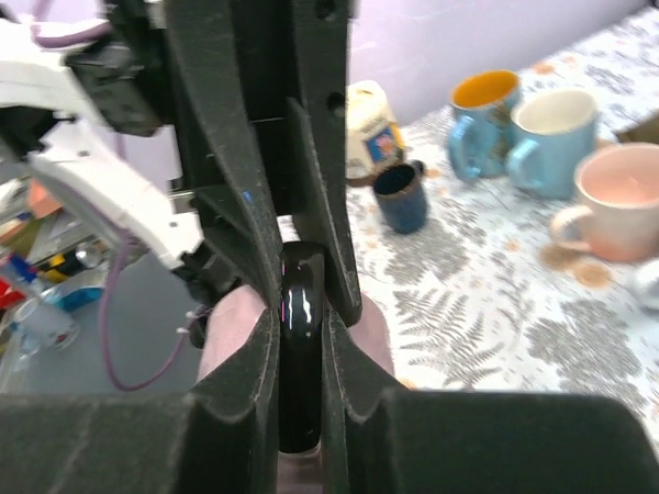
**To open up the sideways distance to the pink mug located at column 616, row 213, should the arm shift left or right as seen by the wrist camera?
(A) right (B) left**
B

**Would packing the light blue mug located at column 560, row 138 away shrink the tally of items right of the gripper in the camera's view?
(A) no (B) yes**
B

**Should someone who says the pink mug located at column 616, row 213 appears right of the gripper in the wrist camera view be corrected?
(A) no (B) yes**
A

